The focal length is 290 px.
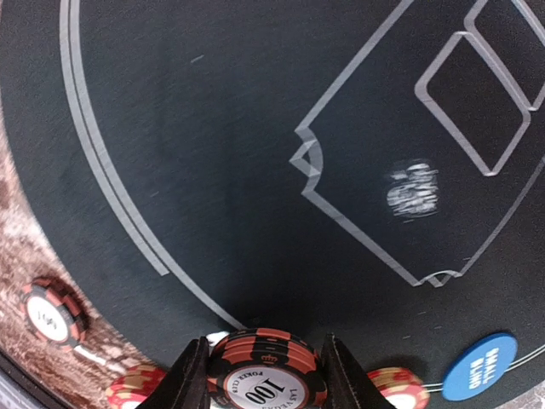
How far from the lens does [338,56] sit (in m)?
0.080

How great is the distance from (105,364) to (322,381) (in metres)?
0.118

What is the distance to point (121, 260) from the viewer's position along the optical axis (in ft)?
0.338

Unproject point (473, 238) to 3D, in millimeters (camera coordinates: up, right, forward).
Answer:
(-13, 82, 93)

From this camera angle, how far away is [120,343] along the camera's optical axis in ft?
0.391

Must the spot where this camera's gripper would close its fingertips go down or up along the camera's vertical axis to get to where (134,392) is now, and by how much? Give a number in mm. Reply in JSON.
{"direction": "down", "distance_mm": 33}

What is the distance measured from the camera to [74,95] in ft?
0.283

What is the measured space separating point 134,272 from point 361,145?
0.094 m

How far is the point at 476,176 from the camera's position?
0.286ft

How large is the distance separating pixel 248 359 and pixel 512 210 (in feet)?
0.377

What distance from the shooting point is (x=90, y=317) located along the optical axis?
0.381 feet

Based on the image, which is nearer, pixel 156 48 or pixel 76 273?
pixel 156 48

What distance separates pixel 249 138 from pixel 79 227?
7.6 cm

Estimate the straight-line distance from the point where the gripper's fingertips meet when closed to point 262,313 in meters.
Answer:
0.016

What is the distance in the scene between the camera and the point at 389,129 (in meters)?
0.085

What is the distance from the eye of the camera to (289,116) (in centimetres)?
8.6

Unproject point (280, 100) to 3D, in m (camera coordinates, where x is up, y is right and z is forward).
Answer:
(0.031, 0.005, 0.085)

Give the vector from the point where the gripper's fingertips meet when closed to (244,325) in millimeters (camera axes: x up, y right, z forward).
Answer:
(4, -8, 14)

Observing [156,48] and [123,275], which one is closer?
[156,48]

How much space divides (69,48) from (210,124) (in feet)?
0.215

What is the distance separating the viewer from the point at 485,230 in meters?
0.092

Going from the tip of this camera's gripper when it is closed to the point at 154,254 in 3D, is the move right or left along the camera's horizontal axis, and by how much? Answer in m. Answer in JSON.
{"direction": "left", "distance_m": 0.041}

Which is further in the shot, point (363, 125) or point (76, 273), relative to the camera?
point (76, 273)

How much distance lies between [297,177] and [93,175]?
73mm

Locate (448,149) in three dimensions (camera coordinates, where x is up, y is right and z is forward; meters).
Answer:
(0.019, 0.063, 0.085)
